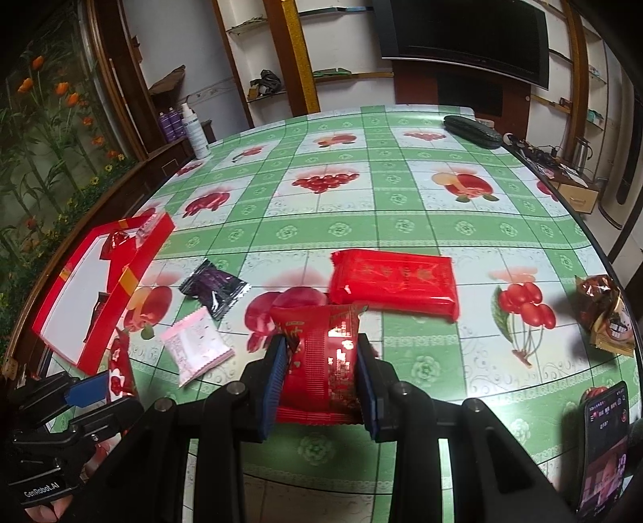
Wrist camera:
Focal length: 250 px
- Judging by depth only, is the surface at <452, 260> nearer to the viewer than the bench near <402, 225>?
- yes
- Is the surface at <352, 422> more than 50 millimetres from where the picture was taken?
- yes
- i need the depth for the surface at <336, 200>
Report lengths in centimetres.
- roughly 29.5 centimetres
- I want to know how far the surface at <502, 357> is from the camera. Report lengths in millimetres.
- roughly 137 millimetres
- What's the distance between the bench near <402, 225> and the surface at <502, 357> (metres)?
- roughly 0.163 metres
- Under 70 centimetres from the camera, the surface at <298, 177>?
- yes
